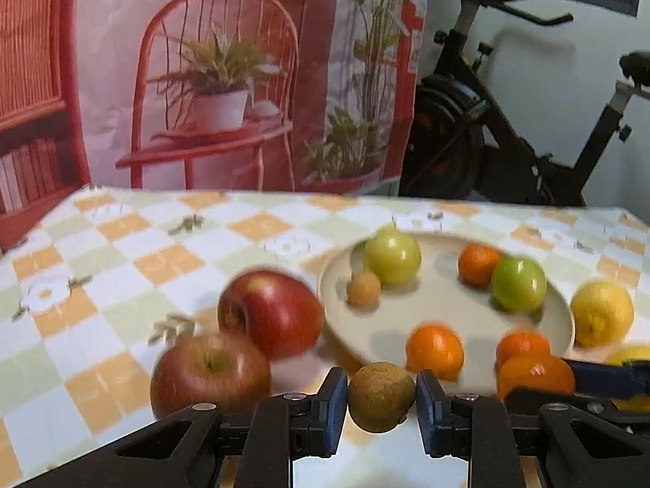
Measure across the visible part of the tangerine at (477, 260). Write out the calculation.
Real size ≈ 3.7 cm
Opposite edges: (467, 283), (485, 245)
Apparent size = √((485 − 467)² + (283 − 245)²) = 42 px
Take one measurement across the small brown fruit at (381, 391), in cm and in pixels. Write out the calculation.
Real size ≈ 2.7 cm
Opposite edges: (381, 362), (381, 432)
Apparent size = 432 − 362 = 70 px
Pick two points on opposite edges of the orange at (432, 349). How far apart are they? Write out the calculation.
Real size ≈ 3.7 cm
Opposite edges: (406, 342), (464, 358)
Apparent size = √((464 − 406)² + (358 − 342)²) = 60 px
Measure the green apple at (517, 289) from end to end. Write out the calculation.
Real size ≈ 4.3 cm
Opposite edges: (516, 311), (520, 257)
Apparent size = √((520 − 516)² + (311 − 257)²) = 54 px
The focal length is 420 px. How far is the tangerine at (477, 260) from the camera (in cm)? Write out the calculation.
Distance from the camera = focal length × real size ÷ apparent size = 420 × 3.7 ÷ 42 = 37.0 cm
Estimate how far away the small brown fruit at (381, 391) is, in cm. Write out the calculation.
Distance from the camera = focal length × real size ÷ apparent size = 420 × 2.7 ÷ 70 = 16.2 cm
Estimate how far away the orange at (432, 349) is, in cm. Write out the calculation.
Distance from the camera = focal length × real size ÷ apparent size = 420 × 3.7 ÷ 60 = 25.9 cm
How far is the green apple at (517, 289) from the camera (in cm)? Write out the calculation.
Distance from the camera = focal length × real size ÷ apparent size = 420 × 4.3 ÷ 54 = 33.4 cm
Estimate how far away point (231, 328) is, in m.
0.24
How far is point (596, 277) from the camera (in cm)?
41.3
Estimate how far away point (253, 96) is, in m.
0.86
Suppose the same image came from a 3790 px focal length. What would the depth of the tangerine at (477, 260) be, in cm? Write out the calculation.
Distance from the camera = focal length × real size ÷ apparent size = 3790 × 3.7 ÷ 42 = 333.9 cm
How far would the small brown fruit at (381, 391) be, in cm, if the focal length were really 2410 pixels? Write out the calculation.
Distance from the camera = focal length × real size ÷ apparent size = 2410 × 2.7 ÷ 70 = 93.0 cm
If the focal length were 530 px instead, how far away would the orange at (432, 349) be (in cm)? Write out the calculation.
Distance from the camera = focal length × real size ÷ apparent size = 530 × 3.7 ÷ 60 = 32.7 cm
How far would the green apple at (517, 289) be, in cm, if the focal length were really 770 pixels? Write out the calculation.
Distance from the camera = focal length × real size ÷ apparent size = 770 × 4.3 ÷ 54 = 61.3 cm
